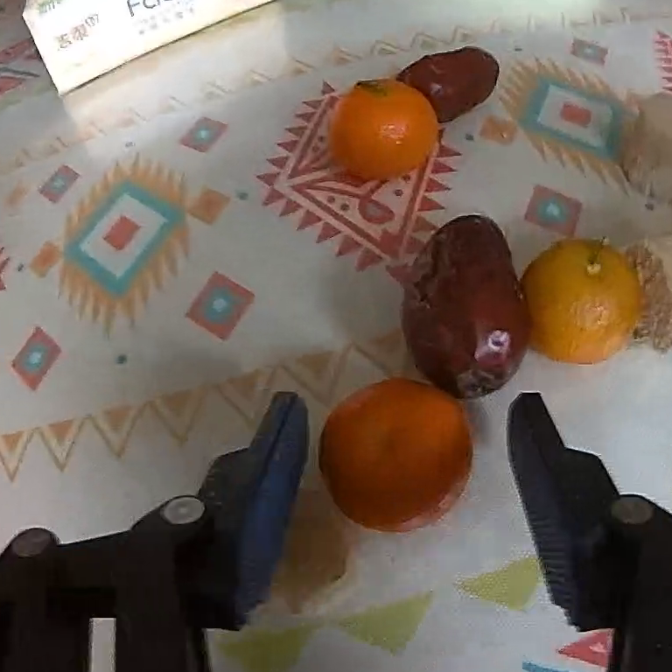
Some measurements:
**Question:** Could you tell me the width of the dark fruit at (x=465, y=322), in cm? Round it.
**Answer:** 3

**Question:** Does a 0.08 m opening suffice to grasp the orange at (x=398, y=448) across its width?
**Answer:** Yes.

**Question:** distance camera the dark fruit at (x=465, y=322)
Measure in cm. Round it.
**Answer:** 12

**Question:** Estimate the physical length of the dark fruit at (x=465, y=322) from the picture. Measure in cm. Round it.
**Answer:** 4

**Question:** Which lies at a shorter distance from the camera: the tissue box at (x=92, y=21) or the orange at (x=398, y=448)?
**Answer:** orange

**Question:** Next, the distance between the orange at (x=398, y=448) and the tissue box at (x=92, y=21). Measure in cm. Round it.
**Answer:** 26

